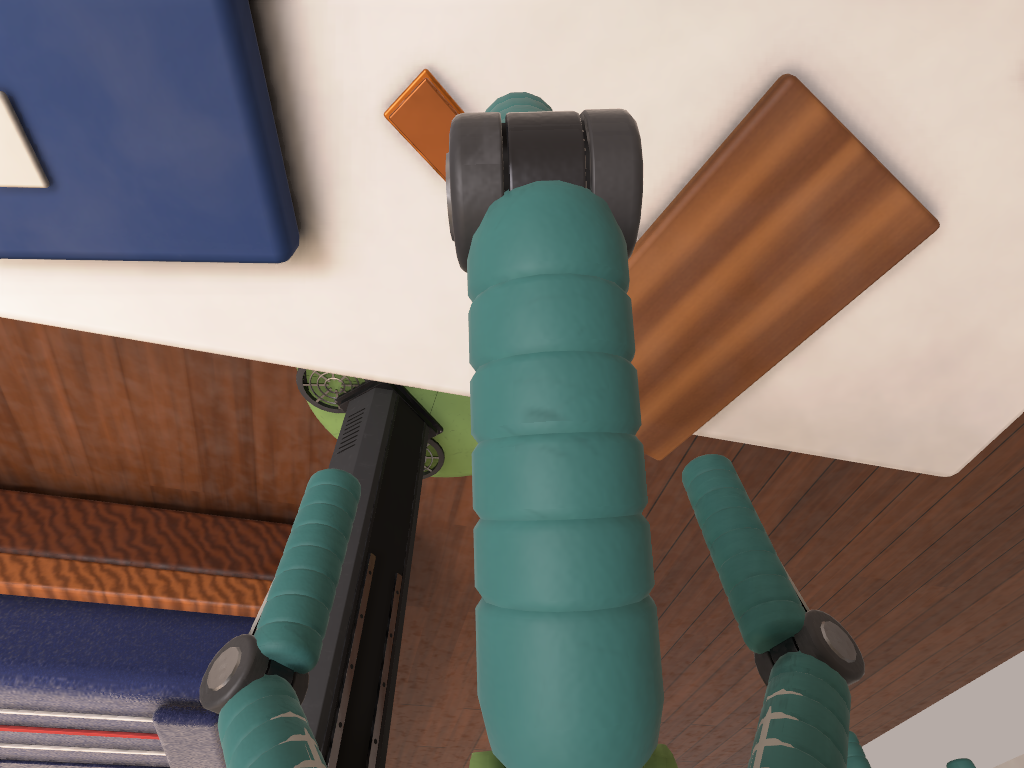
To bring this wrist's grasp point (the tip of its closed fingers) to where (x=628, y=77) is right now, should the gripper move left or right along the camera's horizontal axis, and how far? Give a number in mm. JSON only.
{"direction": "right", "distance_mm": 53}

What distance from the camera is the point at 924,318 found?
346 millimetres

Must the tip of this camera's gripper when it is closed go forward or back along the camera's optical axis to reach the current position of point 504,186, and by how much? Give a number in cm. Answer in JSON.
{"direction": "back", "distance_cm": 8.6}

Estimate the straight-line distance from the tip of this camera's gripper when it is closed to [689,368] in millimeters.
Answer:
246

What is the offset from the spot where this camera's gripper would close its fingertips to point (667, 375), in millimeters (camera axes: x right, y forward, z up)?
(98, 222, 7)

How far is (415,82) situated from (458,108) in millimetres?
22

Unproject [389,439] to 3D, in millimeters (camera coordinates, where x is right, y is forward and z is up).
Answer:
(-202, 900, -91)

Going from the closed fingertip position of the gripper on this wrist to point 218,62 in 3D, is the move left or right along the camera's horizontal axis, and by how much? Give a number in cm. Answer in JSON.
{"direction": "left", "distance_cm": 12.3}

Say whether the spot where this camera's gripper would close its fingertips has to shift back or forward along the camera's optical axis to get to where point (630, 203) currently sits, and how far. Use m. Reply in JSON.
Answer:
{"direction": "back", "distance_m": 0.086}

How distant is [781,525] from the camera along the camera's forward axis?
5.549 feet

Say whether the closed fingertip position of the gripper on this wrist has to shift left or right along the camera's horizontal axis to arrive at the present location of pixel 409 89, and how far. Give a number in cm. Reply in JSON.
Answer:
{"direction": "left", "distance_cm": 5.0}

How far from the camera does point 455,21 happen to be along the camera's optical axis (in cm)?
24.1

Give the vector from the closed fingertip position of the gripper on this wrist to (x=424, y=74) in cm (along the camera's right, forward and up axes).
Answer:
(-4.2, 11.9, 14.3)

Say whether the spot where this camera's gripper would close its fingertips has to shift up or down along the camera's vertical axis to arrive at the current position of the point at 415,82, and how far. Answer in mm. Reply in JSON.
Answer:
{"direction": "up", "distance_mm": 141}

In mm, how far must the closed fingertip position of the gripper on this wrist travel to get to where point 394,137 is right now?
196

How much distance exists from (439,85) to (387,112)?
28mm

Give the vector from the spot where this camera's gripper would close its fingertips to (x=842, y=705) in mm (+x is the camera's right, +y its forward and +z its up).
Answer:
(57, -33, -56)

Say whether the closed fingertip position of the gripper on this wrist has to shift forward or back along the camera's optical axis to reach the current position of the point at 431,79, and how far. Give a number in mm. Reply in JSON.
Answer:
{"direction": "forward", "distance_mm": 120}

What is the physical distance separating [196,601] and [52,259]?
49.98 inches

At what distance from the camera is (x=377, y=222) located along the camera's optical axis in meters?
0.297
